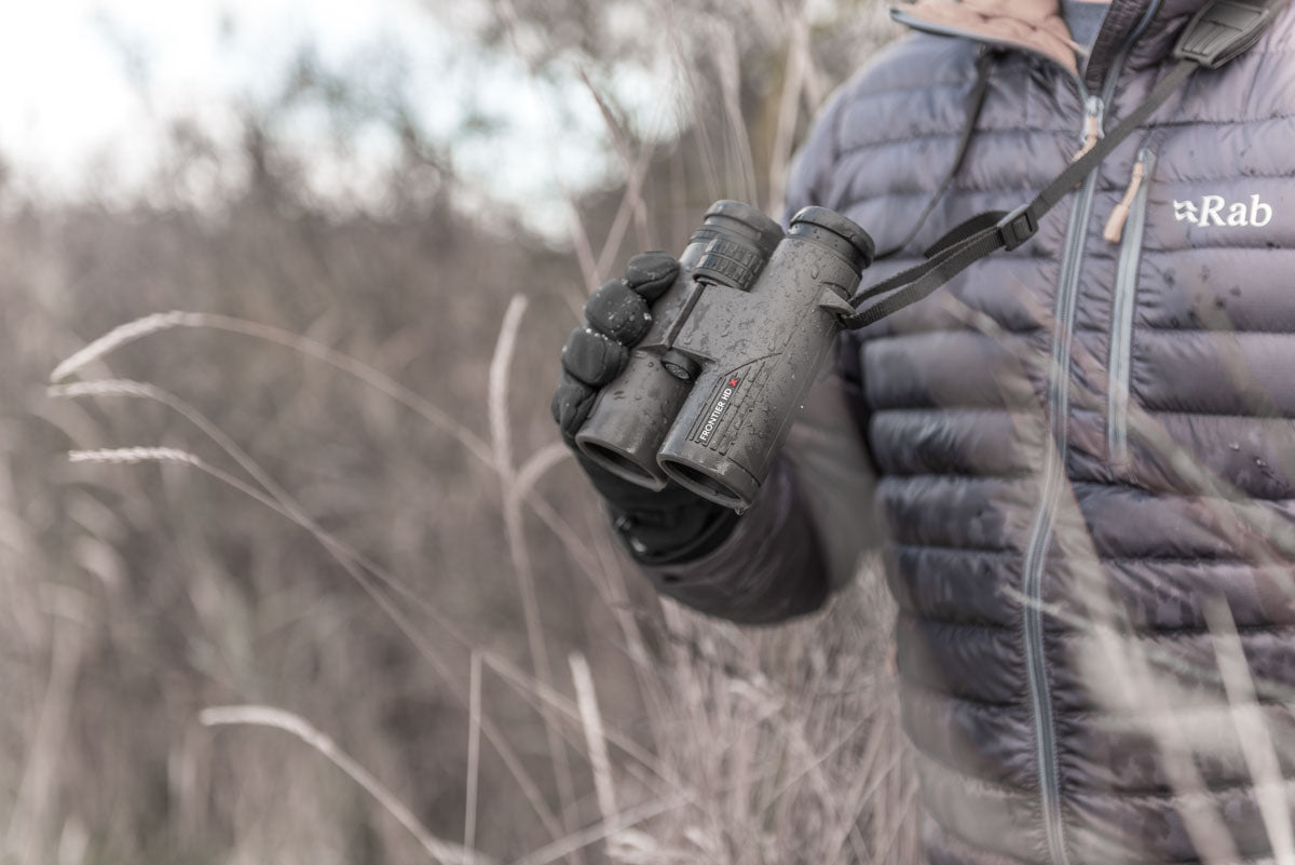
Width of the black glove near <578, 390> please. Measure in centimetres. 9.3
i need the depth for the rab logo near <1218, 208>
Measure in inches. 29.8
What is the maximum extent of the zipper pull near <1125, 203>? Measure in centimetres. 4.4
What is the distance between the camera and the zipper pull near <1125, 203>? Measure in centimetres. 76.9
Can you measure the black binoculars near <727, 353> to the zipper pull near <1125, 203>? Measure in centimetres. 20.6
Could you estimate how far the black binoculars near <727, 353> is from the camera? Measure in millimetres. 762
